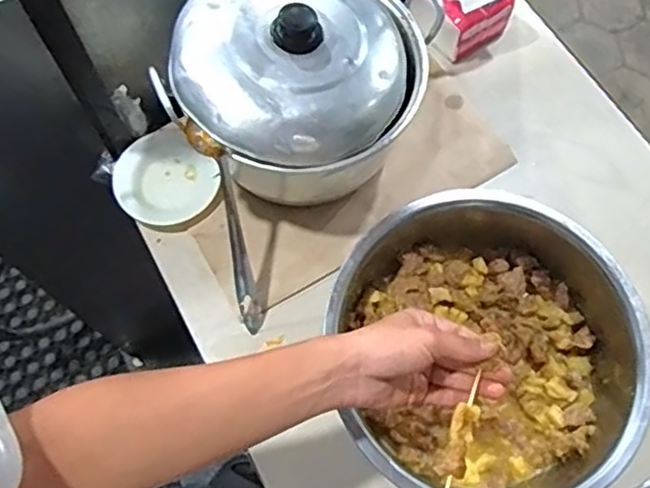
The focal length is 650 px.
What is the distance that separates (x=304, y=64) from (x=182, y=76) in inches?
4.54

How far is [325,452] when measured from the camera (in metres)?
0.662

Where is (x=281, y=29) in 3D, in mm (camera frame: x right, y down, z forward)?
(-42, -205, 612)

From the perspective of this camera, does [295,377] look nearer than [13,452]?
No

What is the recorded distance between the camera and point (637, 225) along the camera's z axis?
0.748 metres

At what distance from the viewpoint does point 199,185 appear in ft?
2.512

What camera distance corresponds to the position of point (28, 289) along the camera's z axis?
160.6 centimetres

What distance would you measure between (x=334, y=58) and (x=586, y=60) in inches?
62.77

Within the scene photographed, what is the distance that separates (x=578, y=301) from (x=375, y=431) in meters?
0.255

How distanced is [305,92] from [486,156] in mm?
291

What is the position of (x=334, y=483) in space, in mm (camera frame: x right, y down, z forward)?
(9, 238, 654)

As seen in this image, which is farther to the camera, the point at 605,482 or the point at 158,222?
the point at 158,222

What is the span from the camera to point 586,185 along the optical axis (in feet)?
2.557

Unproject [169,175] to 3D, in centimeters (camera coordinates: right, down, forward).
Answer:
(-18.6, -8.2, 77.4)

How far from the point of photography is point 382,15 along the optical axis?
66.0 centimetres

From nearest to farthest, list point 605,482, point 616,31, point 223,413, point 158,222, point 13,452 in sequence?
1. point 13,452
2. point 223,413
3. point 605,482
4. point 158,222
5. point 616,31

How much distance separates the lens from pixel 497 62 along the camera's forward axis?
2.775 feet

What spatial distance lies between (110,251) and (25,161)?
27.9 cm

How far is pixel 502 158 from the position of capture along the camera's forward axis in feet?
2.594

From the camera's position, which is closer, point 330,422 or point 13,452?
point 13,452

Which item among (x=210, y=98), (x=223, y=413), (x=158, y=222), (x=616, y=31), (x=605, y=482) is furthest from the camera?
(x=616, y=31)

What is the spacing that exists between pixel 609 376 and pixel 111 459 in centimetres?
47.0

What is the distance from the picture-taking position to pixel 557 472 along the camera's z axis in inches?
24.39
